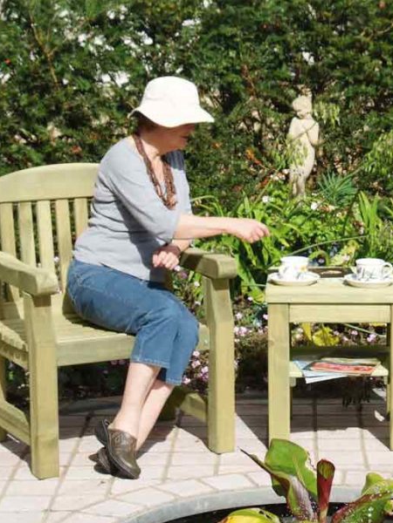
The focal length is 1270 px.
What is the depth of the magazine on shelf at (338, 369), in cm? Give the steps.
Edge pixels: (299, 372), (382, 366)
True size ≈ 33.7 cm
Apparent size = sqrt((382 - 299)^2 + (372 - 366)^2) = 83 px
Distance = focal length * true size / apparent size = 1270 * 33.7 / 83 = 515.7 cm
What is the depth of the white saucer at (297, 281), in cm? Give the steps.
Edge pixels: (267, 279), (319, 279)
True size ≈ 20.9 cm
Apparent size = 319 - 267 = 52 px
Distance = focal length * true size / apparent size = 1270 * 20.9 / 52 = 510.4 cm
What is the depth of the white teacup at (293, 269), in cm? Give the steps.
Edge pixels: (278, 269), (307, 269)
True size ≈ 11.8 cm
Apparent size = 307 - 278 = 29 px
Distance = focal length * true size / apparent size = 1270 * 11.8 / 29 = 516.8 cm
